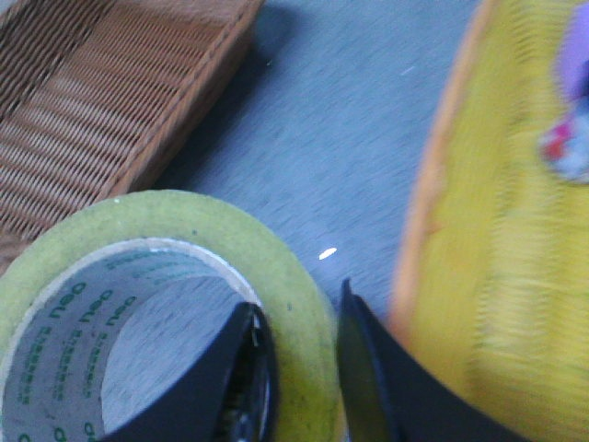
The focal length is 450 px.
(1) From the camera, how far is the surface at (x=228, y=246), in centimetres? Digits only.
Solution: 12.4
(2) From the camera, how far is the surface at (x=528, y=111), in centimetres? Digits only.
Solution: 34.1
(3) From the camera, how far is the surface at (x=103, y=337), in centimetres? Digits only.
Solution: 16.2
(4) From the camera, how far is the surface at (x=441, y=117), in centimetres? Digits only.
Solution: 28.8
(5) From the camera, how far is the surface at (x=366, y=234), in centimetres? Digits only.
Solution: 32.1
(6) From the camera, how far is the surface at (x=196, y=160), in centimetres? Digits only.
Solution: 38.2
